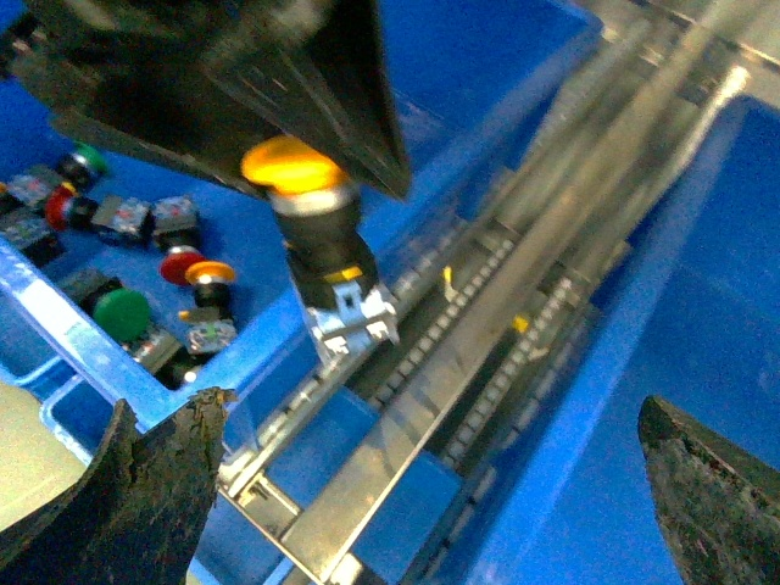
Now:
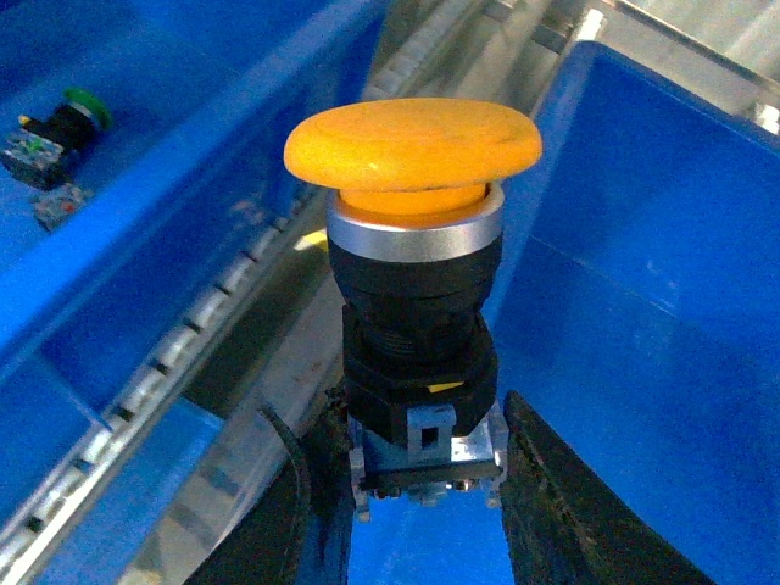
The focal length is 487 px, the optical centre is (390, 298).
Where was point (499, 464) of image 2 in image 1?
moved
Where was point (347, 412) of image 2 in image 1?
on the gripper
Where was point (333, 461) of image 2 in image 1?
on the gripper
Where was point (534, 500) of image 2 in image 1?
on the gripper
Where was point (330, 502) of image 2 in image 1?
on the gripper
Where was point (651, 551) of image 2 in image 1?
on the gripper
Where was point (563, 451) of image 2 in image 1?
on the gripper
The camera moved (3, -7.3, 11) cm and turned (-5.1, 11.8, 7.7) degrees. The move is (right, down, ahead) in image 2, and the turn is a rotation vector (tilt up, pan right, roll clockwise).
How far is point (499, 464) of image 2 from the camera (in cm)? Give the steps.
Same point in image 1: it moved, so can't triangulate
Estimated depth ≈ 8.8 cm
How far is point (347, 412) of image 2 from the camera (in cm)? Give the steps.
Same point in image 1: it moves with the camera, so can't triangulate
Estimated depth ≈ 8.6 cm
